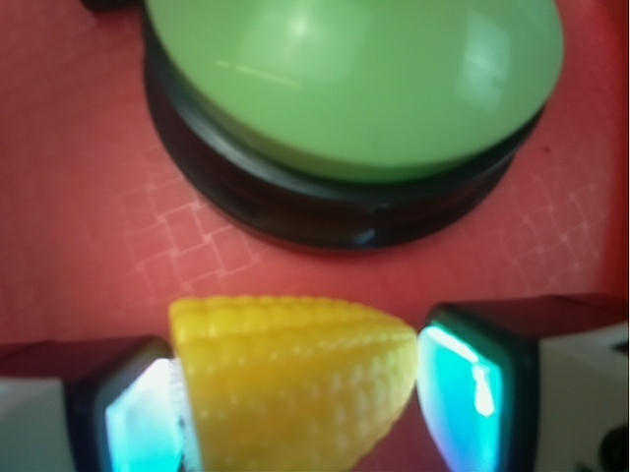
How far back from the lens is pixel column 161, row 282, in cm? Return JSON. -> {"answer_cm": 7.2}
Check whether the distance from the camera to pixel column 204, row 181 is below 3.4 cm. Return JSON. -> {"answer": false}
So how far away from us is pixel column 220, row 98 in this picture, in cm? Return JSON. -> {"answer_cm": 4.4}
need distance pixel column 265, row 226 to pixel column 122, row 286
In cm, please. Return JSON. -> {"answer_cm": 3.6}
